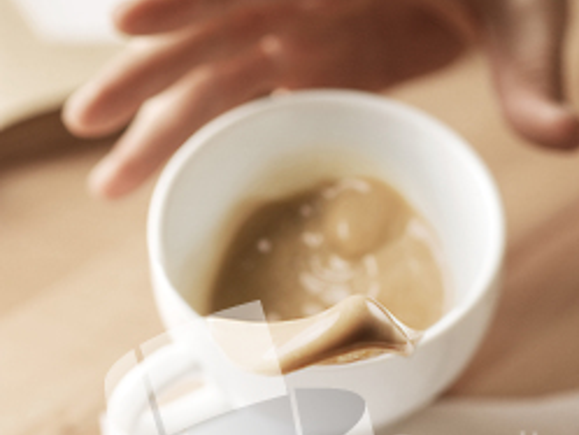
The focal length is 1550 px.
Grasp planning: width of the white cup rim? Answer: 9 cm.
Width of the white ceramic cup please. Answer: 9 cm.
